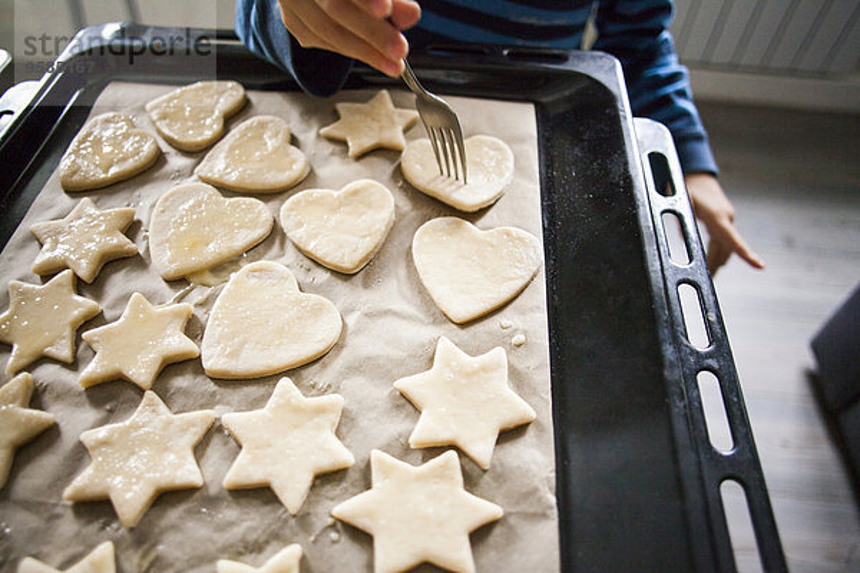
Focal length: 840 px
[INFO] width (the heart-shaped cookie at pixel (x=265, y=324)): 6.6 cm
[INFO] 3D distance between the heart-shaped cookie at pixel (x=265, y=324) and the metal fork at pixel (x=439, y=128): 14.3 cm
